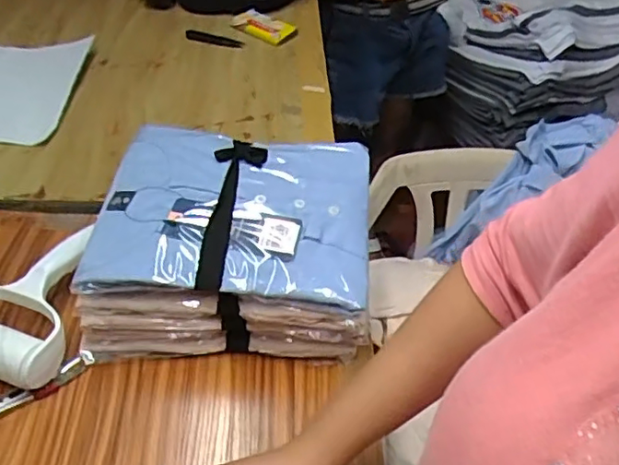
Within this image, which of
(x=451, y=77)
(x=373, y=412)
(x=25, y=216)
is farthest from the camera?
(x=451, y=77)

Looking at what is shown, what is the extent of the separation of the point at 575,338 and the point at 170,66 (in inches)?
34.00

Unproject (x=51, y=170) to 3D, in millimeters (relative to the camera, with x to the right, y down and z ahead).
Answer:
(-309, -74, 723)

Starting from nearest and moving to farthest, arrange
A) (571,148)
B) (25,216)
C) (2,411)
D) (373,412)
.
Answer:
1. (373,412)
2. (2,411)
3. (25,216)
4. (571,148)

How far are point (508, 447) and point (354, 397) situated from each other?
222 millimetres

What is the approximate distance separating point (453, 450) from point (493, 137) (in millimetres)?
1452

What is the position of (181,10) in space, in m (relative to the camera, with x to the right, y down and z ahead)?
(-0.229, -0.399, 1.084)

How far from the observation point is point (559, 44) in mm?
1547

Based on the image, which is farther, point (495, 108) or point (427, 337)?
point (495, 108)

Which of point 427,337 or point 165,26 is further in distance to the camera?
point 165,26

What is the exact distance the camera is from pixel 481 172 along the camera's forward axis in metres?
1.011

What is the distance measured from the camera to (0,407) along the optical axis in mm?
514

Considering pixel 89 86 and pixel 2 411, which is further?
pixel 89 86

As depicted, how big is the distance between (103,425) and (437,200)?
69.2cm

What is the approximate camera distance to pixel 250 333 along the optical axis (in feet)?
1.825

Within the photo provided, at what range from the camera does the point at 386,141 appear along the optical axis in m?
1.593

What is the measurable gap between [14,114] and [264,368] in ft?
2.197

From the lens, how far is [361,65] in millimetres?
1328

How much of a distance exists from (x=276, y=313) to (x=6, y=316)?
0.842 ft

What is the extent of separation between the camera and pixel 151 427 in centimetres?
51.0

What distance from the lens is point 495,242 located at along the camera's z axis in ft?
1.367

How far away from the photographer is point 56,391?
1.741 feet

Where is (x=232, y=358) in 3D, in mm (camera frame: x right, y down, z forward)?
(-73, 119, 568)
